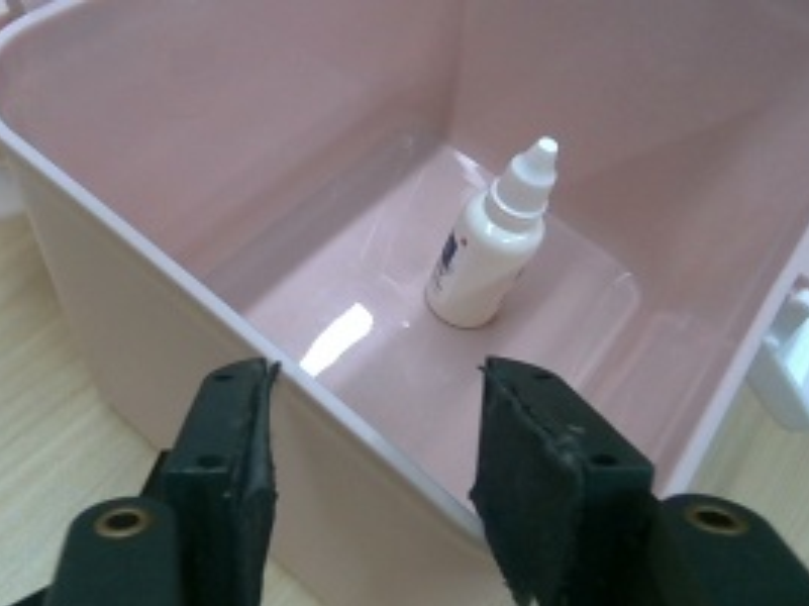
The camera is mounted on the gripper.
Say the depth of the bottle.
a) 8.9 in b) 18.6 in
a
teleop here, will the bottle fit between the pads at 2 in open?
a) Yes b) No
a
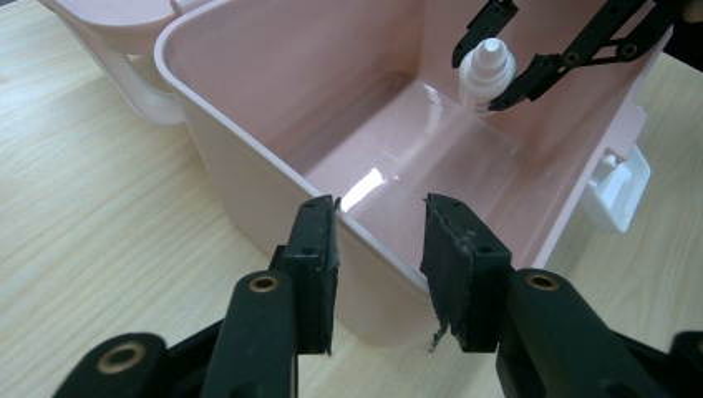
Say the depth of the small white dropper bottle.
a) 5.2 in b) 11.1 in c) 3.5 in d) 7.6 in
d
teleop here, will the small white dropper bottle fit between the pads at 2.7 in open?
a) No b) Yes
b
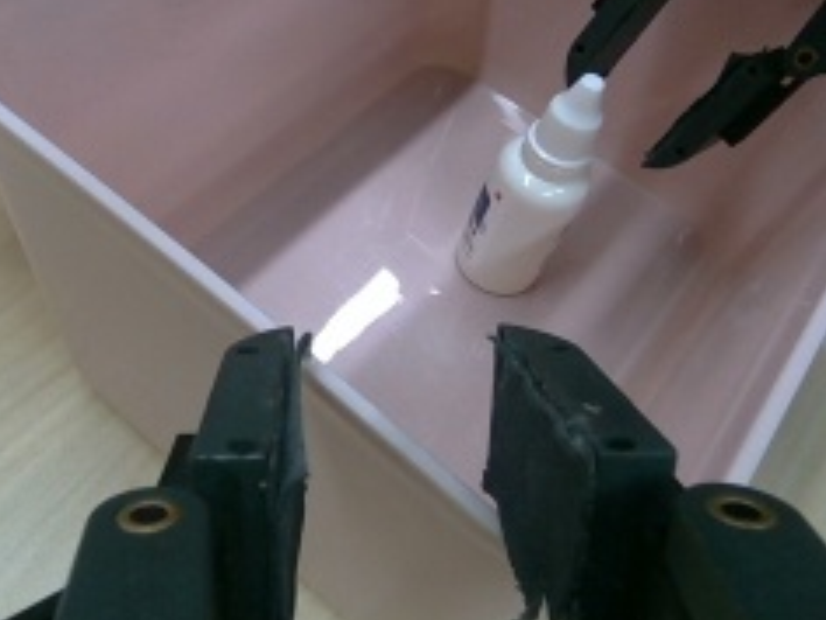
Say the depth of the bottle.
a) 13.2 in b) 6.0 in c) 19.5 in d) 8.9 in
d
